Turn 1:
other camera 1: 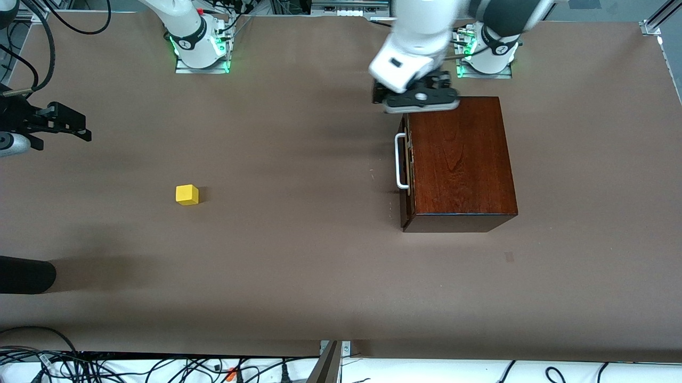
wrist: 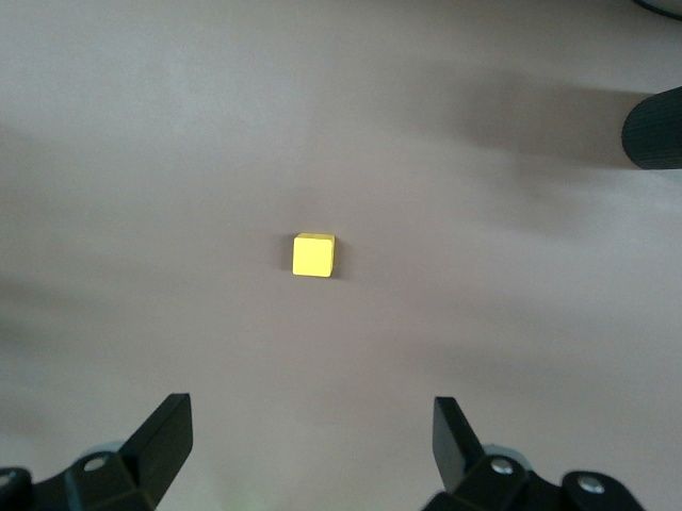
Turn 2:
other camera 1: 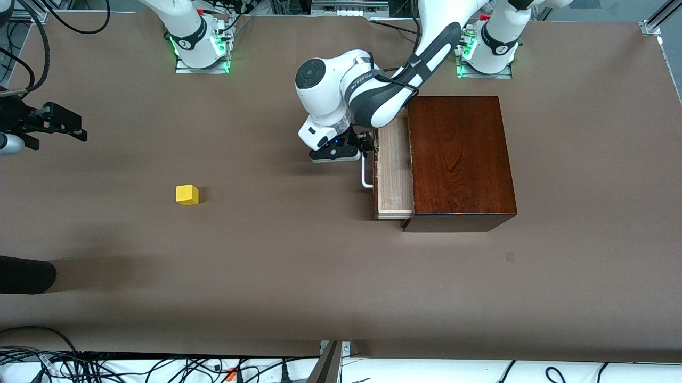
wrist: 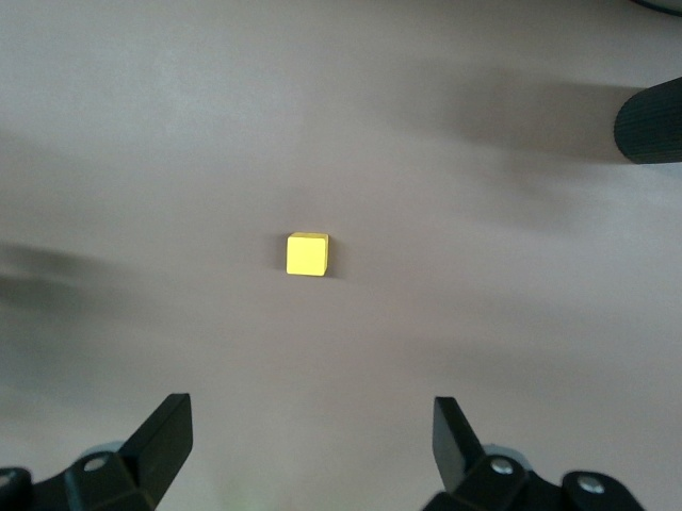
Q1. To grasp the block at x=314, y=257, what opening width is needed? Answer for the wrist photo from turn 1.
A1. Approximately 5.6cm.

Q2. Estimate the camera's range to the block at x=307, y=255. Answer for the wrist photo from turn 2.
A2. Approximately 53.7cm.

